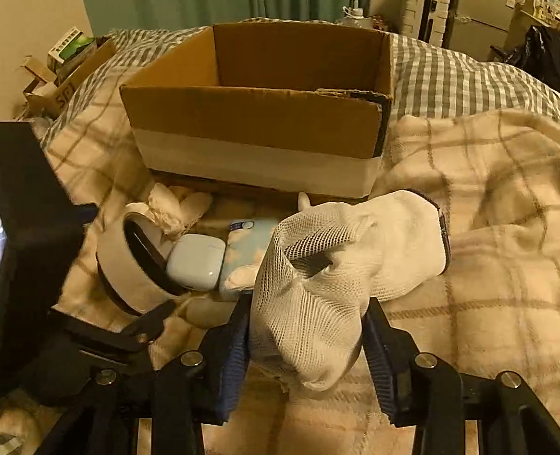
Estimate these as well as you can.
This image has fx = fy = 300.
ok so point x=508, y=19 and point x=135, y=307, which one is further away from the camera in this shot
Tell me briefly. Point x=508, y=19 is the more distant one.
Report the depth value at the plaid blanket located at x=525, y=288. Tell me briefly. 13.2 cm from the camera.
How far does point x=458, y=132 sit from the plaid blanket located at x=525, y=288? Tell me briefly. About 17.5 cm.
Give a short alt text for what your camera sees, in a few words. Gripper holding fabric near a cardboard box
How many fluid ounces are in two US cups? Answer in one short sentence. Two US cups hold 16 fluid ounces.
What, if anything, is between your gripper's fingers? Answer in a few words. A crumpled off-white fabric item
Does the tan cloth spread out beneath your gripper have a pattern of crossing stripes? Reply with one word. Yes
